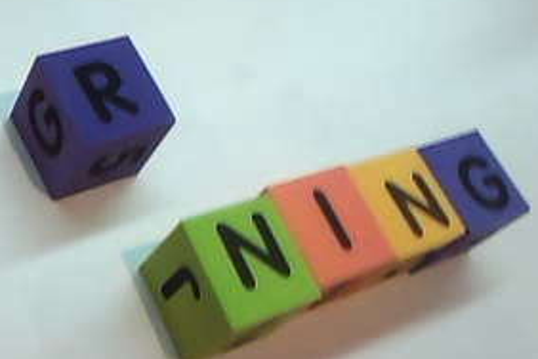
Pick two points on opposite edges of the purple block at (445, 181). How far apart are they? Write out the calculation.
Actual size ≈ 5.4 cm
Endpoints: (431, 145), (472, 244)
Apparent size = sqrt((472 - 431)^2 + (244 - 145)^2) = 107 px
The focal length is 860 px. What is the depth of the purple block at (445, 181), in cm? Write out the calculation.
Depth = focal length * actual size / apparent size = 860 * 5.4 / 107 = 43.4 cm
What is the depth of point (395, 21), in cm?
58.2
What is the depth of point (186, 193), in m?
0.438
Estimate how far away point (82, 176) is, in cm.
39.9
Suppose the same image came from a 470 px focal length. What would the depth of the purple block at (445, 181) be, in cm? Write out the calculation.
Depth = focal length * actual size / apparent size = 470 * 5.4 / 107 = 23.7 cm
